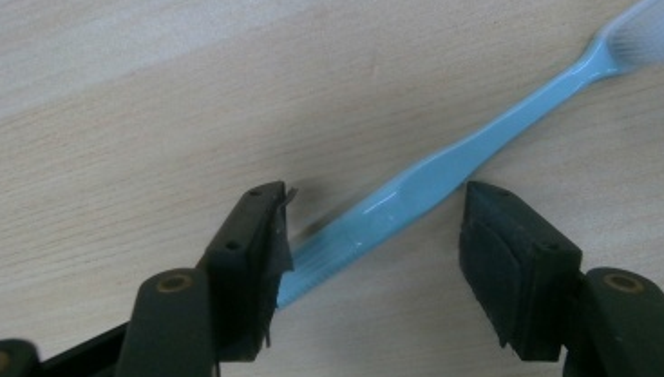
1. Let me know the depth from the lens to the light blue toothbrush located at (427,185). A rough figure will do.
11 cm
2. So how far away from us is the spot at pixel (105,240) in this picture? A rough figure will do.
13 cm
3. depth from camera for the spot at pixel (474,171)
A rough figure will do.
11 cm
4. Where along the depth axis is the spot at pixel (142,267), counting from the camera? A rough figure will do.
13 cm
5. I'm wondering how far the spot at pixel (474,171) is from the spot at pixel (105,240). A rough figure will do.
12 cm
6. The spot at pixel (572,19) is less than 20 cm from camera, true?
Yes
